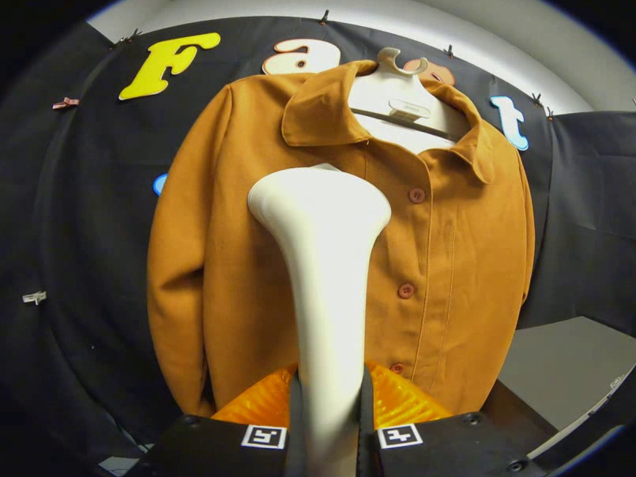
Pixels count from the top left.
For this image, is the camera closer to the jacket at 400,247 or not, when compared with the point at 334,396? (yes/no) no
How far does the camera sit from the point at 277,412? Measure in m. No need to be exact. about 0.08m
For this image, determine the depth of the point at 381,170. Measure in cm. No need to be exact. about 21cm
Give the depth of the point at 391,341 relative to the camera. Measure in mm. about 217mm
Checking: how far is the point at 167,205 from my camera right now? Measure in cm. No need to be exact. about 19cm
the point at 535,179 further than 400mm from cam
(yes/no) yes
